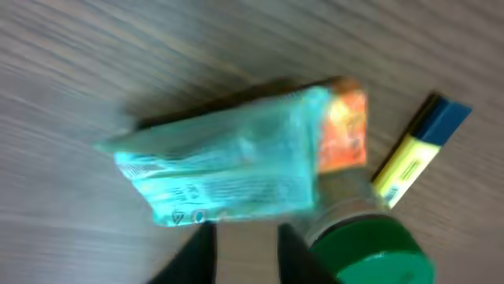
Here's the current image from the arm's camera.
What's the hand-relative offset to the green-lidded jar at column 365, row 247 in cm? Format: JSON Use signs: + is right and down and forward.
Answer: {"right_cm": 6, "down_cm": 4, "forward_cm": 3}
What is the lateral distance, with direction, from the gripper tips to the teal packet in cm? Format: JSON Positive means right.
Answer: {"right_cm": -2}
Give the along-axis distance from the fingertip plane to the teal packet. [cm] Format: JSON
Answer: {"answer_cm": 6}
